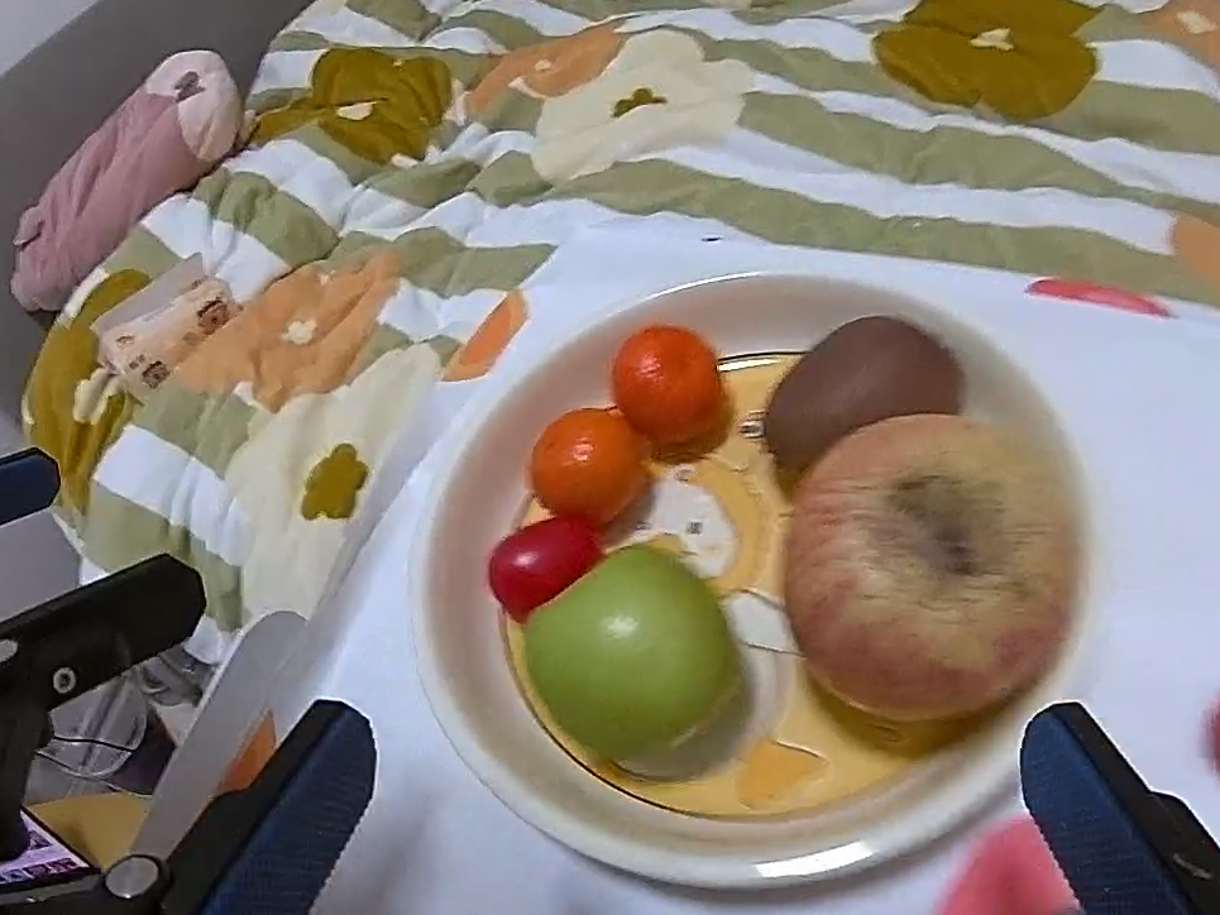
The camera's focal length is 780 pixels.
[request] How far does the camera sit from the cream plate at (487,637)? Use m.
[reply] The camera is 0.226 metres from the cream plate at (487,637).
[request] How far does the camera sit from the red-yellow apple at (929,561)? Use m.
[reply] The camera is 0.153 metres from the red-yellow apple at (929,561).
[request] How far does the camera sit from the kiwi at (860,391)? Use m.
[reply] The camera is 0.217 metres from the kiwi at (860,391).
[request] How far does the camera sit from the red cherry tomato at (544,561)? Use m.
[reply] The camera is 0.218 metres from the red cherry tomato at (544,561).
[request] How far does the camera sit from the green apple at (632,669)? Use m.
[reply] The camera is 0.173 metres from the green apple at (632,669).
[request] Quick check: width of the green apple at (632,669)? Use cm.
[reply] 4.8 centimetres or so.
